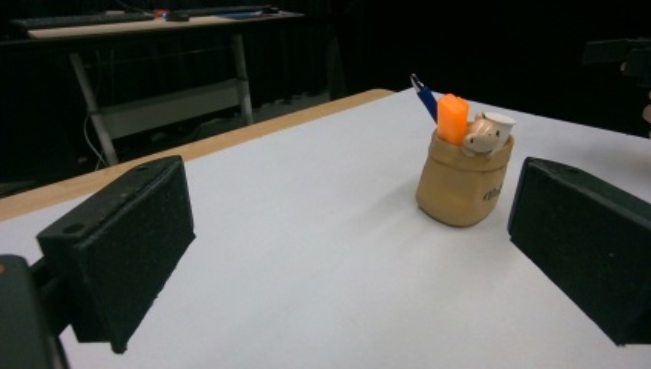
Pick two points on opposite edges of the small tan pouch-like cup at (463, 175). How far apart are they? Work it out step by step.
Real span ≈ 7.0 cm
Endpoints: (425, 164), (501, 186)
Apparent span = √((501 - 425)² + (186 - 164)²) = 79 px
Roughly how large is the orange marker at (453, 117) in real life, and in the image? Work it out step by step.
Real span ≈ 4.0 cm
Endpoints: (453, 96), (453, 143)
Apparent span = 143 - 96 = 47 px
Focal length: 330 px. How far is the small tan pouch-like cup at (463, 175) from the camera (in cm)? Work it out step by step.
Distance = focal length × real span / apparent span = 330 × 7.0 / 79 = 29.2 cm
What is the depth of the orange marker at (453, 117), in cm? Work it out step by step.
Distance = focal length × real span / apparent span = 330 × 4.0 / 47 = 28.1 cm
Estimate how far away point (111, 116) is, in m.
1.525
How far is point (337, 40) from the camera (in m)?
1.584
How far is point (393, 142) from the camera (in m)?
0.487
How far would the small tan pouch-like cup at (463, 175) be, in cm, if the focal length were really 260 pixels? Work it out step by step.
Distance = focal length × real span / apparent span = 260 × 7.0 / 79 = 23.0 cm
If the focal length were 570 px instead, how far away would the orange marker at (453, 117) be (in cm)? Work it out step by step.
Distance = focal length × real span / apparent span = 570 × 4.0 / 47 = 48.5 cm
